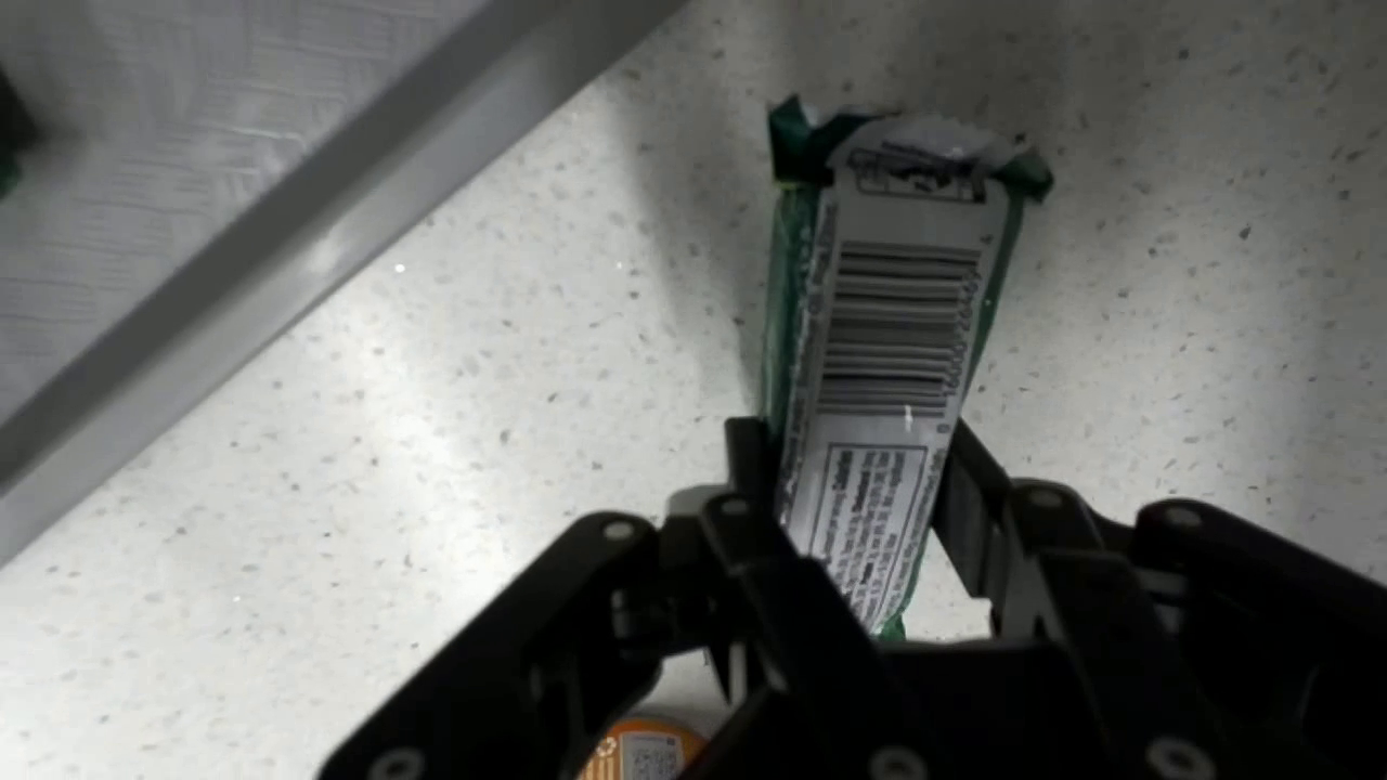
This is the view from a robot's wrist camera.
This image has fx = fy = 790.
[request] I'm curious how wide the barcode @ [907, 283] is. [millimeters]
[reply] 25 mm
